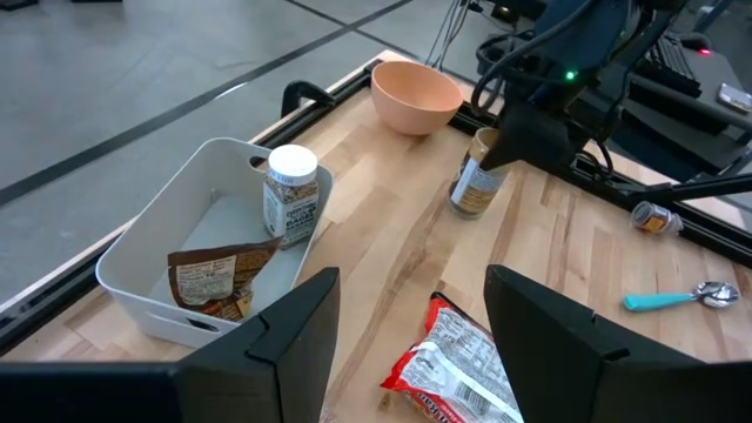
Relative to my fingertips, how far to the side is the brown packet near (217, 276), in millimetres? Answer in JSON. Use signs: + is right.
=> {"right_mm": -131}
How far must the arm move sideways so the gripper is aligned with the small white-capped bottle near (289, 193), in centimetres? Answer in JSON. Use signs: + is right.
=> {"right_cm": -9.5}
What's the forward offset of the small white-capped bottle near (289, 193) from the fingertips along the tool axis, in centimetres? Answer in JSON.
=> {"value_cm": 24.3}
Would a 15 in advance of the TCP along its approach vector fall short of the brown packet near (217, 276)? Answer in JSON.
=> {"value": false}
